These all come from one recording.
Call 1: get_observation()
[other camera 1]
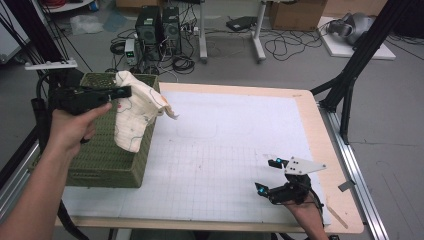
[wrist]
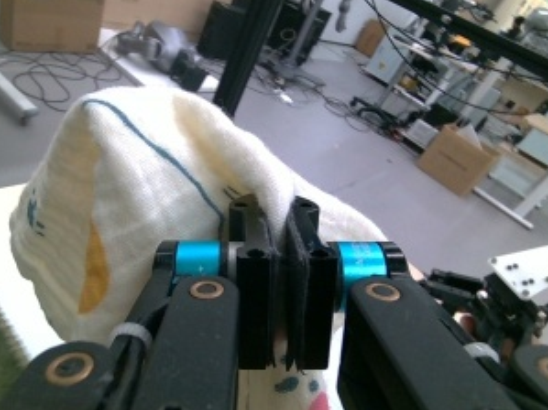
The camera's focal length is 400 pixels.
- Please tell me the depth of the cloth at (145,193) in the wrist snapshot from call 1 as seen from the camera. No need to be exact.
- 0.1 m
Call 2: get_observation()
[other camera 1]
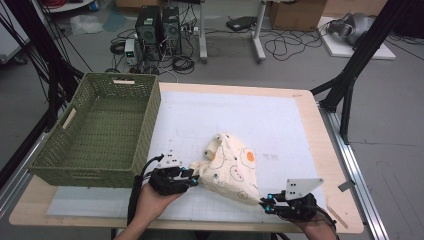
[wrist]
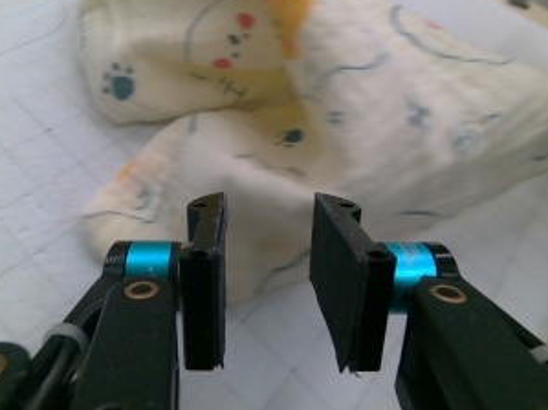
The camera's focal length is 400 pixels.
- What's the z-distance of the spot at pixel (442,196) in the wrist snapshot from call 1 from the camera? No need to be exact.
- 2.9 m
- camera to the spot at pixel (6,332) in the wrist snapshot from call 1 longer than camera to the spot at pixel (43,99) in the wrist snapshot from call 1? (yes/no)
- no
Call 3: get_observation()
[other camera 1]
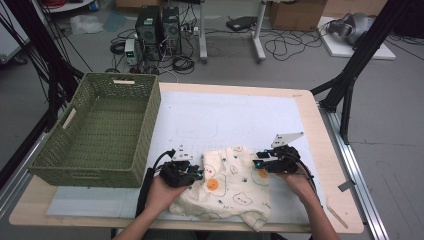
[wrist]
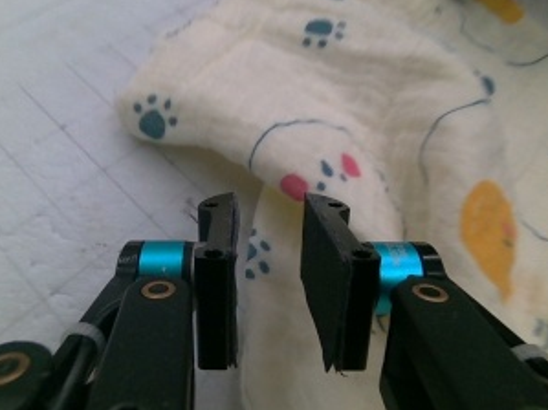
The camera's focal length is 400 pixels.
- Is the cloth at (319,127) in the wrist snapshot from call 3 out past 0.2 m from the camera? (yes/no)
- no
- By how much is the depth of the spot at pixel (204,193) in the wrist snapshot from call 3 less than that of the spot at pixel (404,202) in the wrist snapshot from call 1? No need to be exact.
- 2.5 m
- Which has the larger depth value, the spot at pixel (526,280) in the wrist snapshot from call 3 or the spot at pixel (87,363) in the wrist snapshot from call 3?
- the spot at pixel (526,280) in the wrist snapshot from call 3
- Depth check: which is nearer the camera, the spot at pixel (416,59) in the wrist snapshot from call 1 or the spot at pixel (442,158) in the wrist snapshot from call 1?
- the spot at pixel (442,158) in the wrist snapshot from call 1
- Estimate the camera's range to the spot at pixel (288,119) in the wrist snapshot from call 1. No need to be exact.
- 2.9 m
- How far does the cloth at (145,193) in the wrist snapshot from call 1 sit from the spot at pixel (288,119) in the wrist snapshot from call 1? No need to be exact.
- 2.8 m
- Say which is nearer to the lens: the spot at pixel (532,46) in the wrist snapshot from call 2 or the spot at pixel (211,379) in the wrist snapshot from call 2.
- the spot at pixel (211,379) in the wrist snapshot from call 2
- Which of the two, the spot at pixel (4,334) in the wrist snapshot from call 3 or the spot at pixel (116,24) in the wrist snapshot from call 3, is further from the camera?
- the spot at pixel (116,24) in the wrist snapshot from call 3
